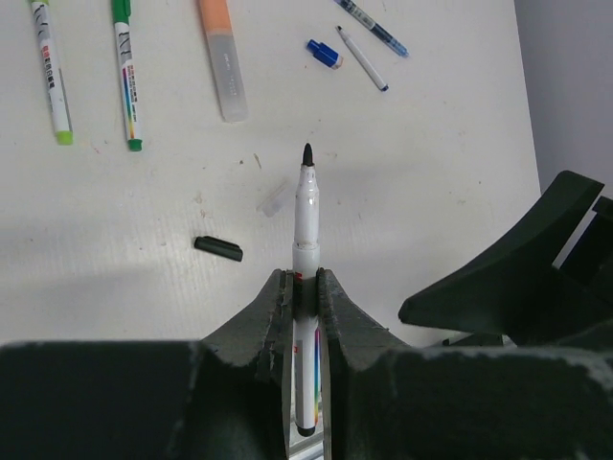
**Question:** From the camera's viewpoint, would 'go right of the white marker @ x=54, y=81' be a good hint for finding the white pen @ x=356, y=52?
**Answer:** Yes.

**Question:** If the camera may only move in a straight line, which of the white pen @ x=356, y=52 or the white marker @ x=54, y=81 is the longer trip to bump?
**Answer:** The white pen.

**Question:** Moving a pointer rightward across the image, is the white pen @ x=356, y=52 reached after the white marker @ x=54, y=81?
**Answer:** Yes.

